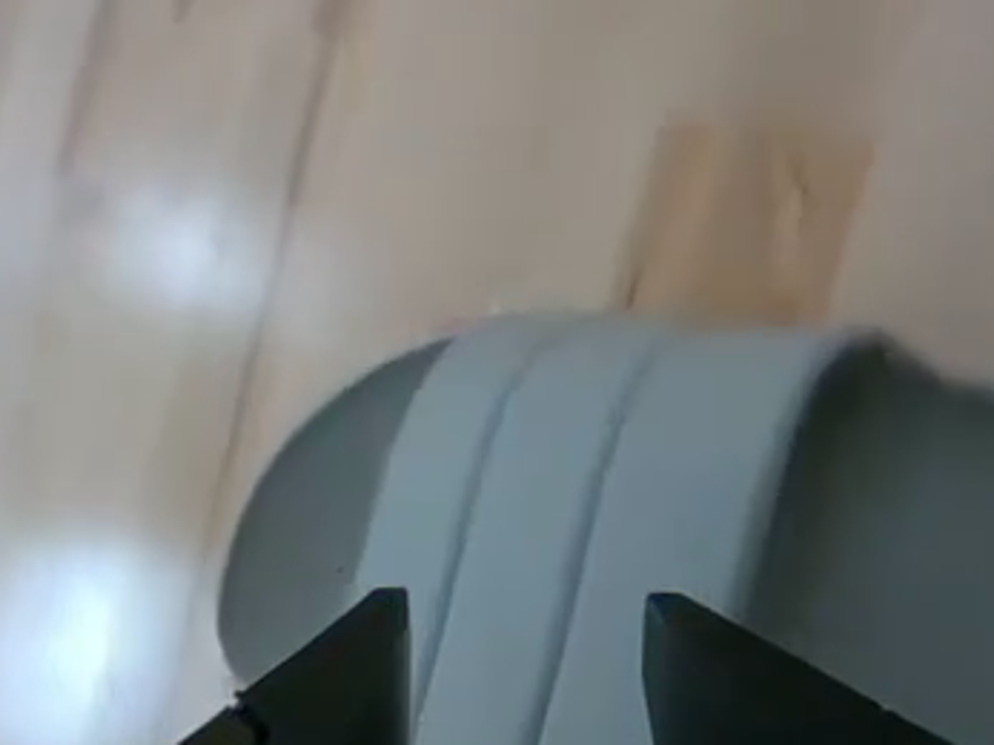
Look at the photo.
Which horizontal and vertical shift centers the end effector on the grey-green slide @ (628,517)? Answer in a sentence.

Move the gripper 0.6 inches right and 0.3 inches up.

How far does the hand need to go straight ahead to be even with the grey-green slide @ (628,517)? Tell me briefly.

Still 0.7 inches.

